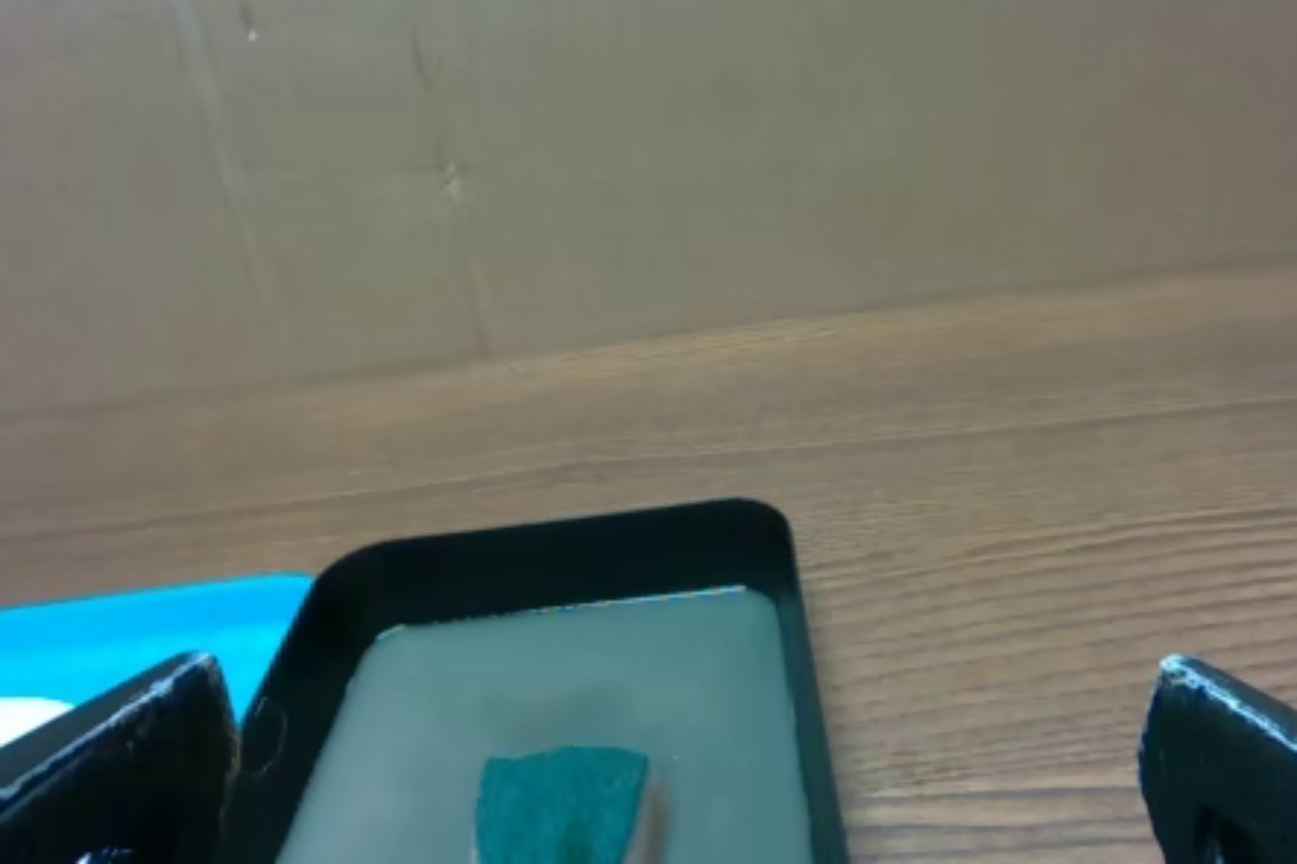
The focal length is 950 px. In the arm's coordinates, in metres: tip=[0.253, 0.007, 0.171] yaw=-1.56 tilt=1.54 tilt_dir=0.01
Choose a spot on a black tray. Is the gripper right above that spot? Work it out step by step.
Black tray: at (546, 555)
Spot straight below the gripper: below the image
Gap right in the image ≈ -0.079 m
Gap up in the image ≈ 0.238 m
Image right, in the arm's axes = (cos(yaw), sin(yaw)) = (cos(-1.56), sin(-1.56)) = (0.011, -1.000)
Image up, in the arm's axes = (-sin(yaw), cos(yaw)) = (1.000, 0.011)
Move = gap right × image right + gap up × image up = -0.079 × (0.011, -1.000) + 0.238 × (1.000, 0.011) = (0.237, 0.082) m
New position = tip + move = (0.253, 0.007) + (0.237, 0.082) = (0.490, 0.089) m
Length of the move = √(0.237² + 0.082²) = 0.251 m
Lined up (within 0.02 m)? 0.251 ≥ 0.02, so no
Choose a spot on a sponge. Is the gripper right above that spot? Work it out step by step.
Sponge: at (560, 809)
Spot straight below the gripper: below the image
Gap right in the image ≈ -0.057 m
Gap up in the image ≈ 0.113 m
Image right, in the arm's axes = (cos(yaw), sin(yaw)) = (cos(-1.56), sin(-1.56)) = (0.011, -1.000)
Image up, in the arm's axes = (-sin(yaw), cos(yaw)) = (1.000, 0.011)
Move = gap right × image right + gap up × image up = -0.057 × (0.011, -1.000) + 0.113 × (1.000, 0.011) = (0.112, 0.058) m
New position = tip + move = (0.253, 0.007) + (0.112, 0.058) = (0.365, 0.065) m
Length of the move = √(0.112² + 0.058²) = 0.126 m
Lined up (within 0.02 m)? 0.126 ≥ 0.02, so no
